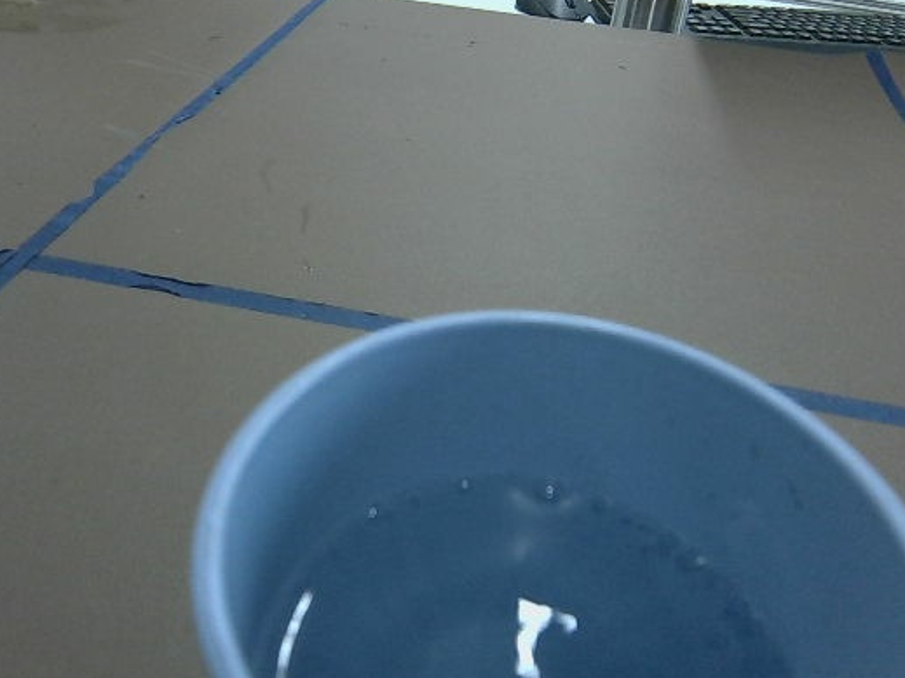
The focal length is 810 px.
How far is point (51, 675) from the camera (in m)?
0.177
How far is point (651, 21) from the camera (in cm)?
62.0
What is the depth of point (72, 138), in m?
0.391
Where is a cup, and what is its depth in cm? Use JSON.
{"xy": [647, 4], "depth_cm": 61.9}
